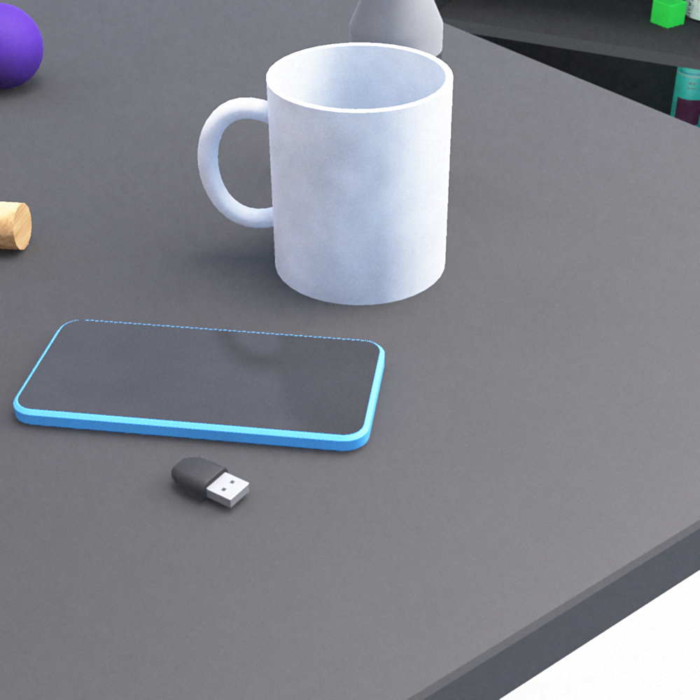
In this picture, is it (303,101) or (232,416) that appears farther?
(303,101)

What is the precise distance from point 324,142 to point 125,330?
127 mm

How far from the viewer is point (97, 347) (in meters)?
0.549

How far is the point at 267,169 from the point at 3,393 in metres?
0.250

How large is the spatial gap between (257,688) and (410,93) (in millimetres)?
330

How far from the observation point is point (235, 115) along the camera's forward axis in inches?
22.94

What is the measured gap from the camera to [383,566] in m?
0.443

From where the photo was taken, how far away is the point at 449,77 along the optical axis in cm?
57.0

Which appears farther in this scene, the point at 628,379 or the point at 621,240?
the point at 621,240

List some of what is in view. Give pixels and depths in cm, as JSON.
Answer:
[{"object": "USB stick", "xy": [208, 481], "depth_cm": 47.0}, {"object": "phone", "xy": [206, 385], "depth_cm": 52.4}]

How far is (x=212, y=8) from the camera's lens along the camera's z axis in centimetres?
96.8

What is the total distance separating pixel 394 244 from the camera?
0.578 metres

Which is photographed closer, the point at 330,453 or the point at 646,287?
the point at 330,453

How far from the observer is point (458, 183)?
0.704 m

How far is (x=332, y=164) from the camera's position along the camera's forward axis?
553 millimetres

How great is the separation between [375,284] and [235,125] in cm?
23.5

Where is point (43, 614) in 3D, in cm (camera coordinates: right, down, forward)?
(-10.8, 9.3, 42.4)

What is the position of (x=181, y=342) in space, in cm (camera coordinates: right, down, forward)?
(-7.7, -0.3, 55.2)
